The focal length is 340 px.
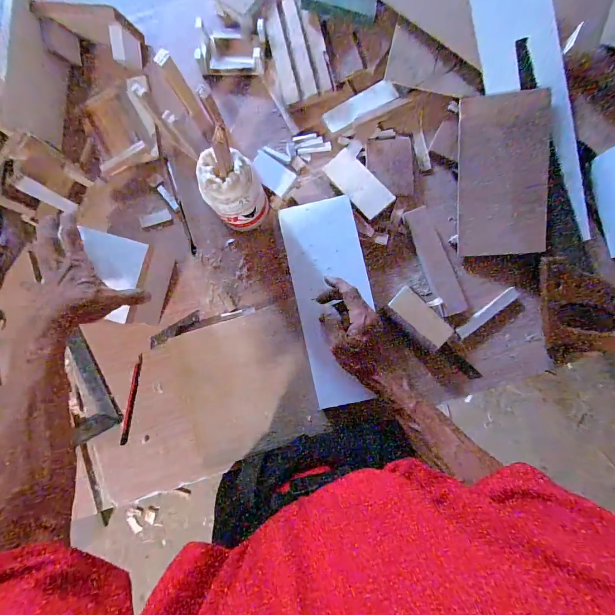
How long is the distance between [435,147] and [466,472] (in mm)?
467

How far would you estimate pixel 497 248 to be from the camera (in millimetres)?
516

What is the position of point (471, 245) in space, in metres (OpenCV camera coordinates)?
(0.258, -0.097, 0.533)

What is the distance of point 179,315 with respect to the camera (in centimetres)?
53.9

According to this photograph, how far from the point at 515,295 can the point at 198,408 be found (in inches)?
20.39

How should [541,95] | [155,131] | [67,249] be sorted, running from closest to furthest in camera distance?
[67,249] < [541,95] < [155,131]

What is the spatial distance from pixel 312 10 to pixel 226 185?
359 mm

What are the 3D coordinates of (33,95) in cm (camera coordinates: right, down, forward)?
(-41.5, -32.1, 51.1)

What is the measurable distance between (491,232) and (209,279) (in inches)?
17.61

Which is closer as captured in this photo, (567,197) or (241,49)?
(567,197)

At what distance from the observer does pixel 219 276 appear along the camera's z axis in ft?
1.776

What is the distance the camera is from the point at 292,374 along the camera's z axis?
1.684 ft

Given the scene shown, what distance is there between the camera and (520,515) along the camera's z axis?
0.874ft

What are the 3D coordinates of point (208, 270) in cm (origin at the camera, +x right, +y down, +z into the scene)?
(-15.9, -6.0, 54.4)

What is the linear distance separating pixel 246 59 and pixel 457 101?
1.129 ft

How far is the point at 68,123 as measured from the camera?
56.0 centimetres

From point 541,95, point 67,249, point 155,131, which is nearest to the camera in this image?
point 67,249

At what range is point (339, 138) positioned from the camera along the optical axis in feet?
1.777

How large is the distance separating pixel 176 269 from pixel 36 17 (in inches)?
16.74

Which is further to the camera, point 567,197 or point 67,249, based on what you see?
point 567,197

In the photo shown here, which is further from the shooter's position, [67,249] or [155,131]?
[155,131]

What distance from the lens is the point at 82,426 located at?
1.737 ft

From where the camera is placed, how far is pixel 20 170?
48.6cm
